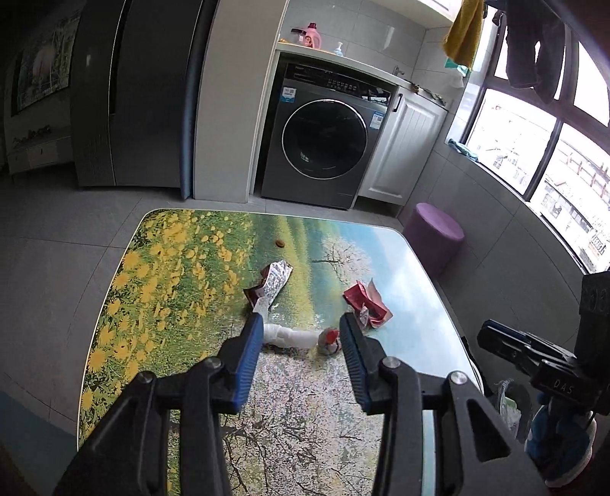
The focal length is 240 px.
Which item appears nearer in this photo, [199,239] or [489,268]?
[199,239]

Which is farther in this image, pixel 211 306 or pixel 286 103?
pixel 286 103

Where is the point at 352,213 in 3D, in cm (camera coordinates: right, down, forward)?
(33.7, -29.5, 153.2)

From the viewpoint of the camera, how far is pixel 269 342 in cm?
26.4

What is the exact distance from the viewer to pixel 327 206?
1480 millimetres

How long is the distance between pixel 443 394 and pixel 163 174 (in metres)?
1.45

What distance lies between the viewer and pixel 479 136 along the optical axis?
1.01 meters

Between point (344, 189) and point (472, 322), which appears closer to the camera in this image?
point (472, 322)

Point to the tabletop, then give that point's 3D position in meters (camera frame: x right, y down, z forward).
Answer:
(160,275), at (-0.212, 0.027, 0.305)

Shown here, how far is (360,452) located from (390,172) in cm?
151.5

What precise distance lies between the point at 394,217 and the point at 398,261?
1.33 m

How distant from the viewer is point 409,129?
117.0 cm

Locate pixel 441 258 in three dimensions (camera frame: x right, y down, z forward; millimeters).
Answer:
(685, 7, 1008)

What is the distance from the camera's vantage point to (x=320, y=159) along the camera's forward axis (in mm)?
1242

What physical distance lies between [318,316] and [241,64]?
1109mm

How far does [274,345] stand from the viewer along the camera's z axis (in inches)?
10.83

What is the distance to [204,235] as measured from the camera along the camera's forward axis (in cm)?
38.8

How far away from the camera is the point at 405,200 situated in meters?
1.55
